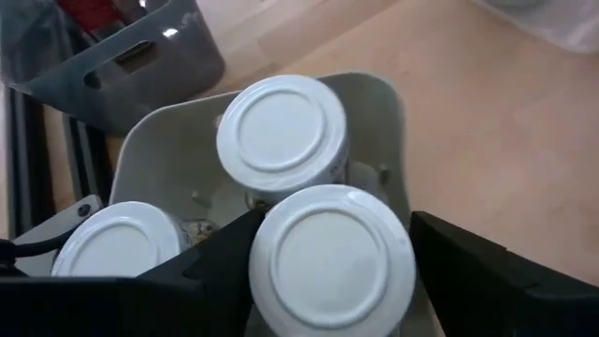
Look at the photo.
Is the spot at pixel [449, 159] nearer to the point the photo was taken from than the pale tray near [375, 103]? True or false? false
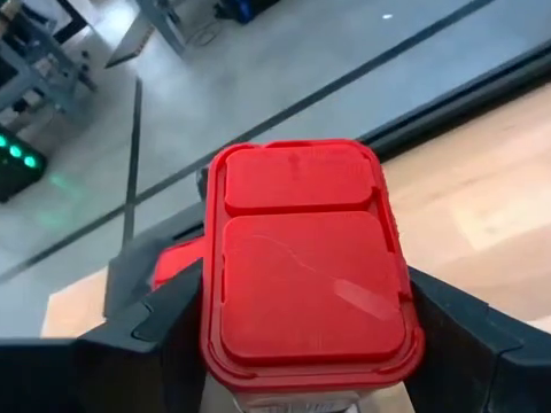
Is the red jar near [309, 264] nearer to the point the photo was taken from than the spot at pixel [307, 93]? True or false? true
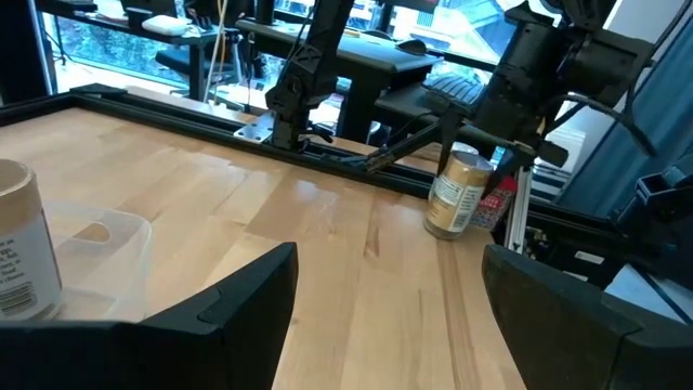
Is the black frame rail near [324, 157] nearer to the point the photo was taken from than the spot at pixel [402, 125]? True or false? true
